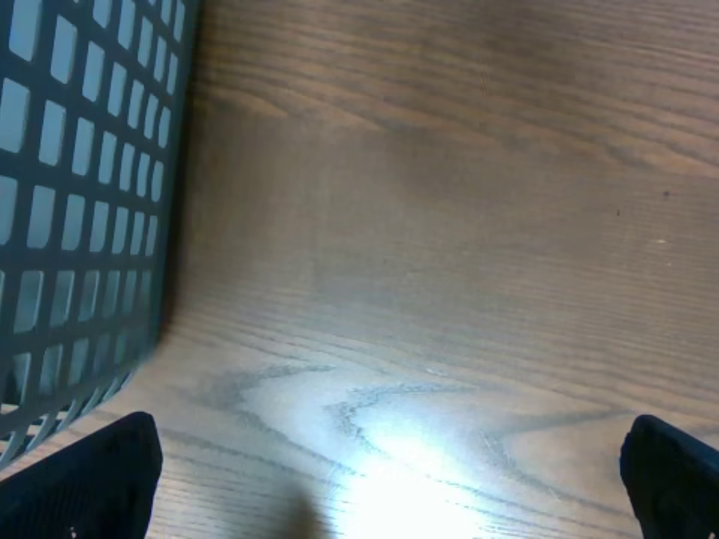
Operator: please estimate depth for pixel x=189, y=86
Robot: 38.5 cm or so.
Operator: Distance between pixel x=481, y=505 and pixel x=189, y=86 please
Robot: My estimate is 39.0 cm.
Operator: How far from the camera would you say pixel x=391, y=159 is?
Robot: The depth is 36.8 cm.
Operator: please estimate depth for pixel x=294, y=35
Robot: Maybe 37.7 cm.
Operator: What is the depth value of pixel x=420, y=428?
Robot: 36.2 cm.
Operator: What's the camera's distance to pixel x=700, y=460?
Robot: It's 7.0 cm away.
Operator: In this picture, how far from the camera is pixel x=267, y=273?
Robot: That's 37.5 cm.
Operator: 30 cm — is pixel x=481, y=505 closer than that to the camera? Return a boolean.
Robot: false
